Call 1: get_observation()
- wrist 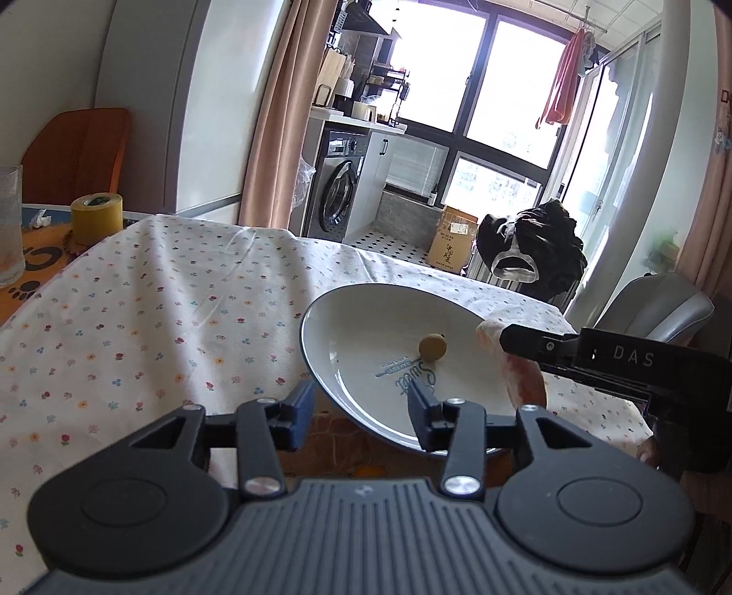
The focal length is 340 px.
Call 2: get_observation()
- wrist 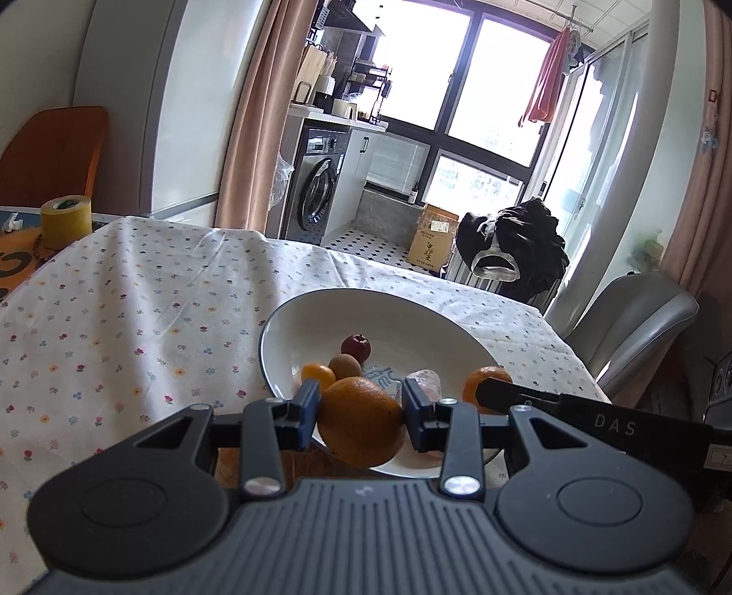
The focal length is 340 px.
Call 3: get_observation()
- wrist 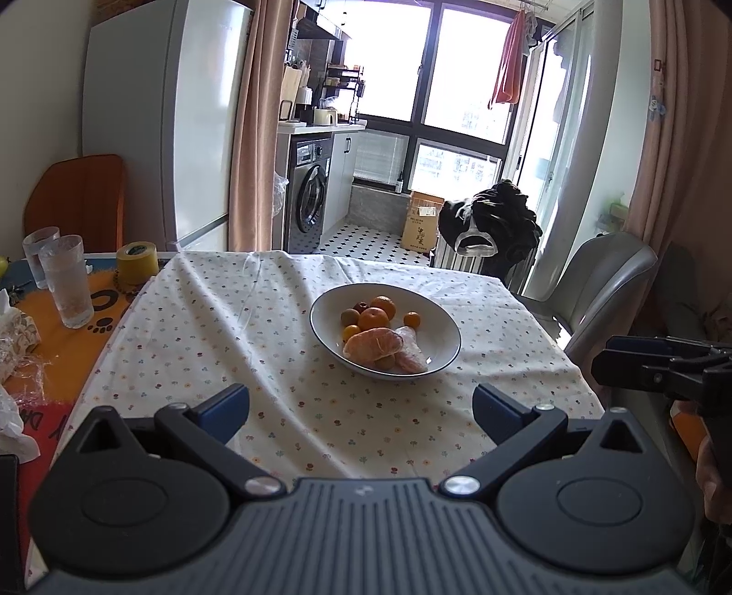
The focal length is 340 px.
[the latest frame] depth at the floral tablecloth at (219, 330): 417 mm
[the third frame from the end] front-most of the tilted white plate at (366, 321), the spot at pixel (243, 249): the tilted white plate at (366, 321)
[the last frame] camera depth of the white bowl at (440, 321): 485 mm
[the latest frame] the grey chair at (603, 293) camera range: 898 mm
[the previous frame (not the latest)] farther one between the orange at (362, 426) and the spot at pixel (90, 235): the spot at pixel (90, 235)
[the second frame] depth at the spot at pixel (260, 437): 77 mm
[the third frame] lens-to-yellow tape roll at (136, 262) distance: 476 mm
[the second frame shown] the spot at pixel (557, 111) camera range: 1668 mm
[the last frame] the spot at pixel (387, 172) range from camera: 2831 mm
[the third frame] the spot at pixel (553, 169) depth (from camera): 1406 mm
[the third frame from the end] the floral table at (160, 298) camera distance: 268 mm
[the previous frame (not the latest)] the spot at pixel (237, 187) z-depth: 1076 mm
